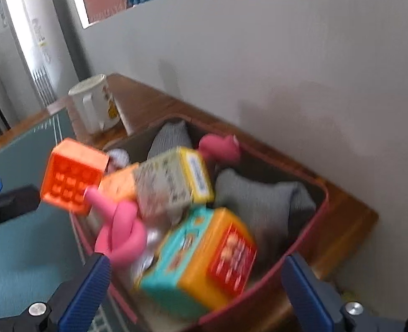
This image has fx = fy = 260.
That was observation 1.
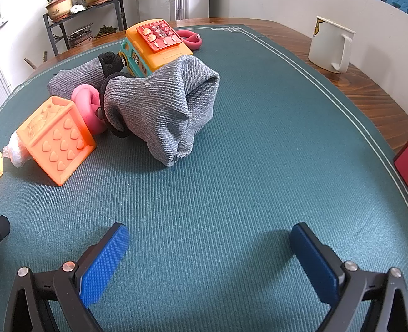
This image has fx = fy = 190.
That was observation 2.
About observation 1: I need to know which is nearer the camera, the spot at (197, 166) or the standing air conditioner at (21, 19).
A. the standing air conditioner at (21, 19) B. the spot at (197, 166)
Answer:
B
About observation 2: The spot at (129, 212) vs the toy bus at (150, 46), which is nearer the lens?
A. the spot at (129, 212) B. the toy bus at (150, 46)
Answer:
A
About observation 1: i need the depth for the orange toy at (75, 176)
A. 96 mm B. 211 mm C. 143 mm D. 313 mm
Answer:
B
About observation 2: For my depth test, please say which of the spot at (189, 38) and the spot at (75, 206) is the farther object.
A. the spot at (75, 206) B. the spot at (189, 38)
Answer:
B
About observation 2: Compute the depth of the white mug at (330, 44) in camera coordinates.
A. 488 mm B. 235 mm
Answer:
B
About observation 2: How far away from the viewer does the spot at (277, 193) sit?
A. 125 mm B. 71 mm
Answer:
A
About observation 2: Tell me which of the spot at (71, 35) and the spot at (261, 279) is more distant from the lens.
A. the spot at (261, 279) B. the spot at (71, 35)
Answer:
B
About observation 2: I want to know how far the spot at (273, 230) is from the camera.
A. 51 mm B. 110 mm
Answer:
B
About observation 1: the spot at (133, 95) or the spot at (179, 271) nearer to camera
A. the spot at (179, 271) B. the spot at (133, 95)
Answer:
A
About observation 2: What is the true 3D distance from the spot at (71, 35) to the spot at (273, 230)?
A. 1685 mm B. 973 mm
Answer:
A
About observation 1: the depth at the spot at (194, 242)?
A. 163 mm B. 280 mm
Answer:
A
